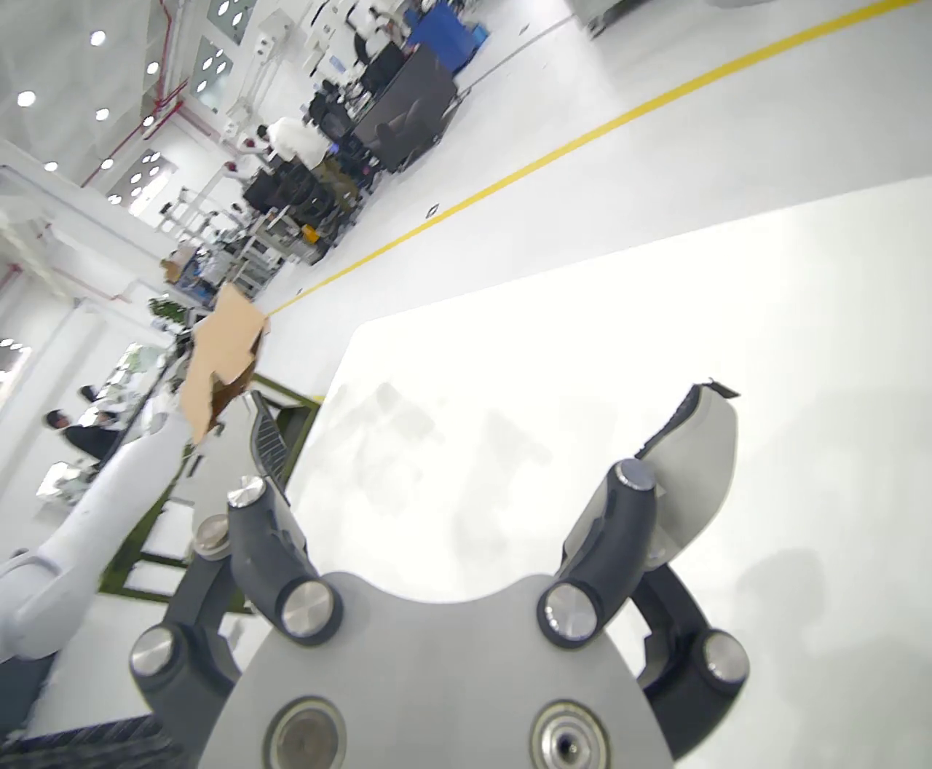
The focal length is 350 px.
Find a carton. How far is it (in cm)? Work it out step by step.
Position in the image: (221, 357)
Edge pixels: (194, 442), (241, 293)
Apparent span = sqrt((241 - 194)^2 + (442 - 293)^2) = 156 px
Physical span ≈ 19.0 cm
Depth = focal length * physical span / apparent span = 350 * 19.0 / 156 = 42.6 cm
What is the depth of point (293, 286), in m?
4.051
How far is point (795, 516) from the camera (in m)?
0.206
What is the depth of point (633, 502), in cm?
7.1
